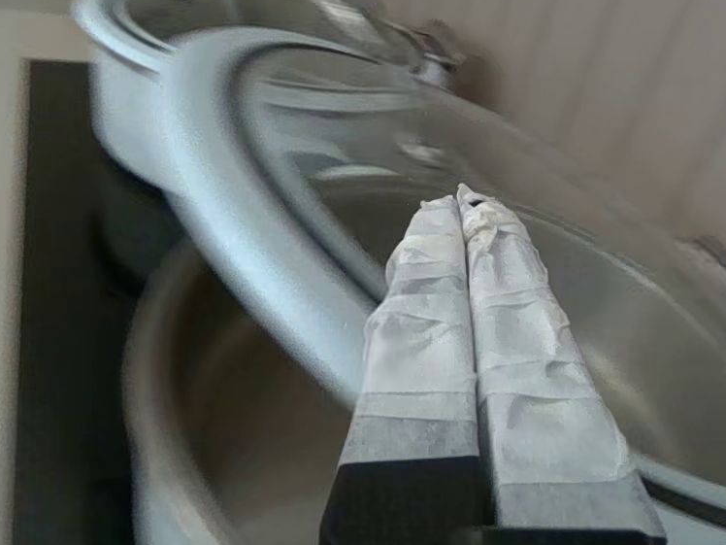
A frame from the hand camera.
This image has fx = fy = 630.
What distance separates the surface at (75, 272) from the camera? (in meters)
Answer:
0.463 m
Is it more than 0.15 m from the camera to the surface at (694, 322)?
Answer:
Yes
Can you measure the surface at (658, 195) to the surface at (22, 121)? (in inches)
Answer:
22.9 in
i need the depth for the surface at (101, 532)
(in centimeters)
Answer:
31.8 cm
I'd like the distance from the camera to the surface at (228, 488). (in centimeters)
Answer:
33.5 cm
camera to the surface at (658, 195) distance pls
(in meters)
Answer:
0.476 m
